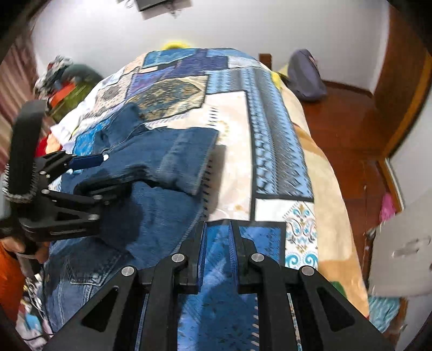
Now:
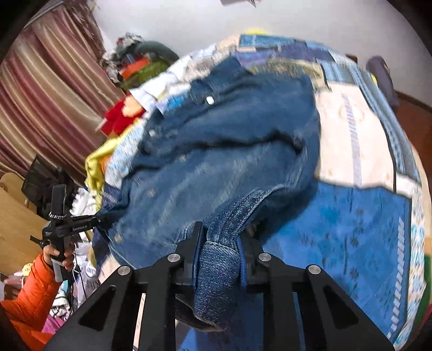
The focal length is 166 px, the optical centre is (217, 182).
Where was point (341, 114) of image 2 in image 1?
hidden
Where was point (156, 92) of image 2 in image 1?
[71, 127]
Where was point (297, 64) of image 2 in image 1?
[181, 81]
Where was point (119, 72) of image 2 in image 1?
[48, 100]
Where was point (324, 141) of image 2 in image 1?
hidden
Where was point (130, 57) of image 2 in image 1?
[57, 83]
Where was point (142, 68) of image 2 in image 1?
[68, 94]
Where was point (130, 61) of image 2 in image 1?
[57, 88]
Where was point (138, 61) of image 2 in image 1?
[65, 88]
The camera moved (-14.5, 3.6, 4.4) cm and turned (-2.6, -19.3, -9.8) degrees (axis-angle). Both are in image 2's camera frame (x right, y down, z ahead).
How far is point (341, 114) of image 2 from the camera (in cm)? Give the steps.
In image 1: hidden, so can't triangulate
Depth by eye ≈ 21.8 cm
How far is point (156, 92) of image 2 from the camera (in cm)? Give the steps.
In image 1: (71, 127)
Lens distortion: too large to triangulate
Depth by eye ≈ 67.0 cm
